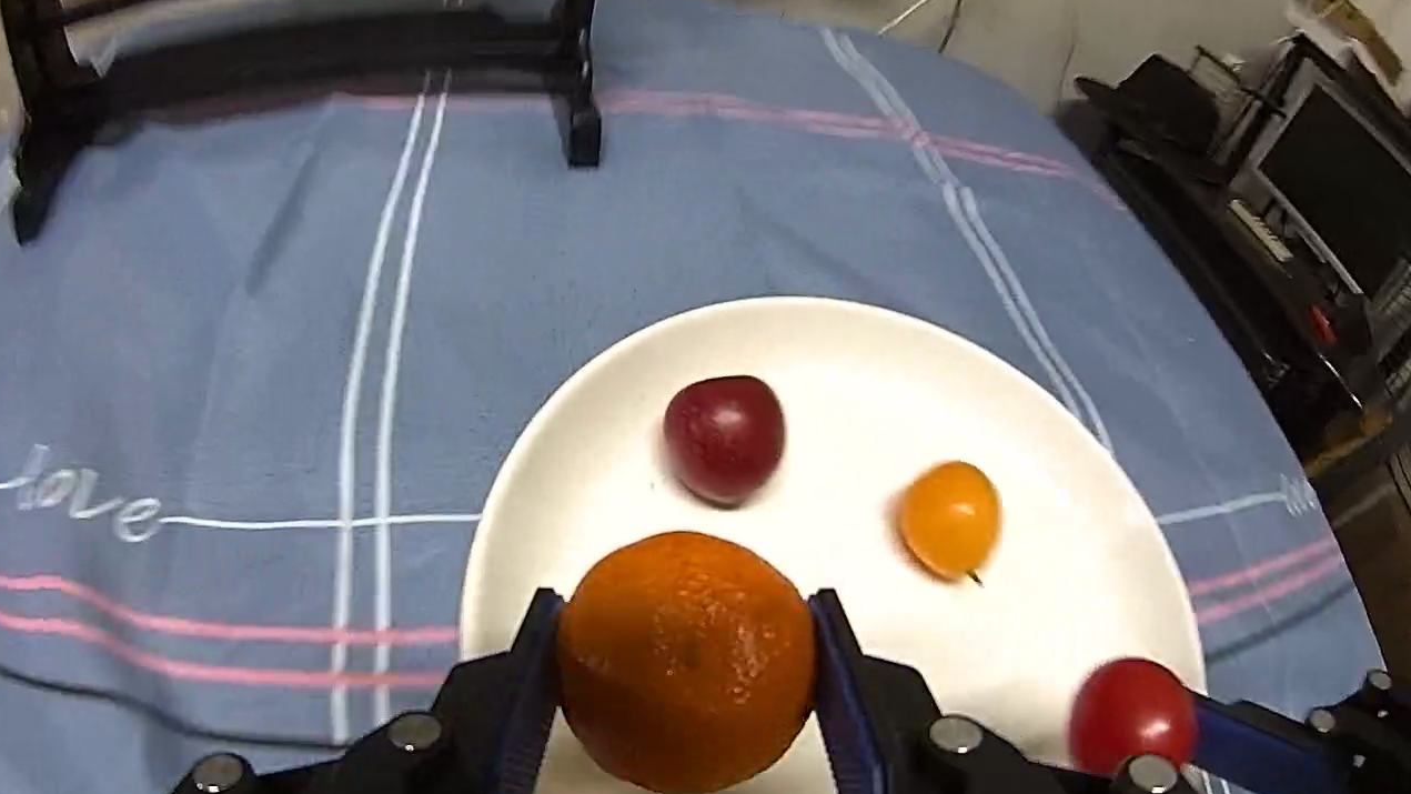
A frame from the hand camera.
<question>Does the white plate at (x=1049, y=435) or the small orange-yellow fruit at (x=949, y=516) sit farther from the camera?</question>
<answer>The white plate</answer>
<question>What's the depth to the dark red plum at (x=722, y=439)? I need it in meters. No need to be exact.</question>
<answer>Around 0.20 m</answer>
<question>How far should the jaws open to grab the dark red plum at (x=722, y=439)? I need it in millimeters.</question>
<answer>Around 38 mm</answer>
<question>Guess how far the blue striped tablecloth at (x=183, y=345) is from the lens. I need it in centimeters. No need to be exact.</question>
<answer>Around 22 cm</answer>
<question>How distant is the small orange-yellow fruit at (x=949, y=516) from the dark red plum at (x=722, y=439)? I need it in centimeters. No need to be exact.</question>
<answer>Around 8 cm</answer>
